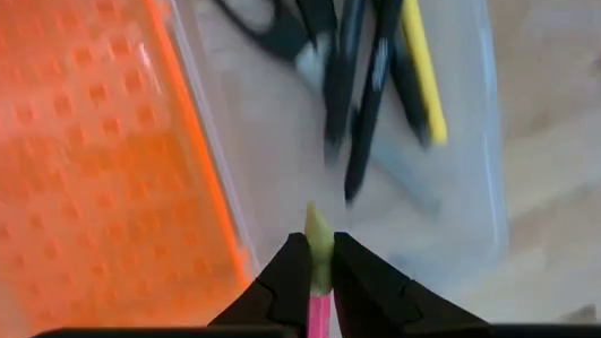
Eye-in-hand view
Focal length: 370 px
Depth check: which is nearer the camera, the point at column 513, row 167 or the point at column 119, row 214?
the point at column 119, row 214
Depth to the point at column 28, row 58, please.
around 6.3 inches
Is the point at column 44, row 59 more remote from the camera than the point at column 465, row 237? True or false?
false
Give the depth of the point at column 3, row 257 relative to the camera.
around 6.9 inches
camera to the point at column 143, row 87 distance pls
around 6.8 inches
